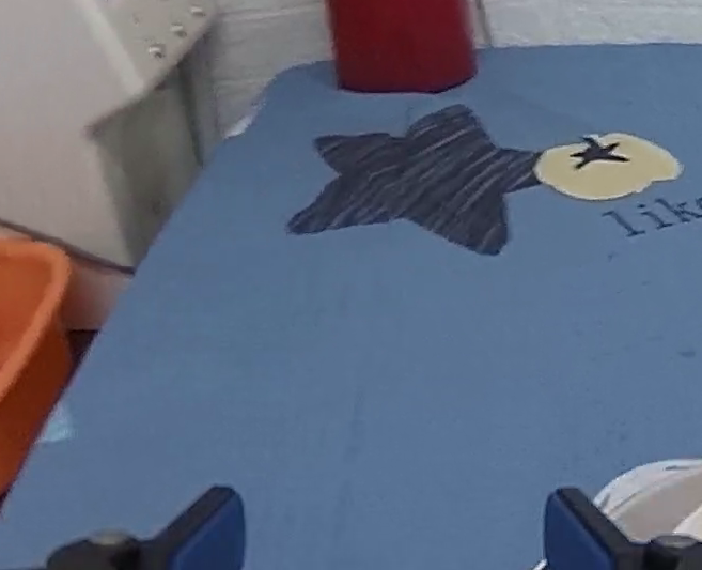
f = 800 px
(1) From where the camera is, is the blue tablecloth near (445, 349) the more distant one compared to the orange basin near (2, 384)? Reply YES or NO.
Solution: NO
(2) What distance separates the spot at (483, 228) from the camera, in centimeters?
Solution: About 50.3 cm
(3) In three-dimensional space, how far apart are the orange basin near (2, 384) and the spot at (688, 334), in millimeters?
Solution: About 478 mm
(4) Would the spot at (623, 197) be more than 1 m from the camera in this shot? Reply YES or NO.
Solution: NO
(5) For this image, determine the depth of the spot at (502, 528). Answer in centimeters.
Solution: About 31.2 cm
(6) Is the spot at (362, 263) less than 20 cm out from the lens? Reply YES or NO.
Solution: NO
